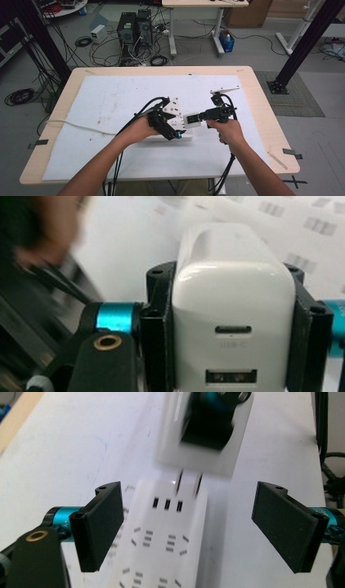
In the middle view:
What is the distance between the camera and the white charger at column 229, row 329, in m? 0.08 m
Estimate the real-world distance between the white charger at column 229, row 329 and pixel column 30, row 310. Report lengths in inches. 4 in
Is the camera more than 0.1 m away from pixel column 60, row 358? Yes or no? no
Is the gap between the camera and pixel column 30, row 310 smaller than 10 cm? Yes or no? no
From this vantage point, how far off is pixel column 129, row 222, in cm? 44 cm
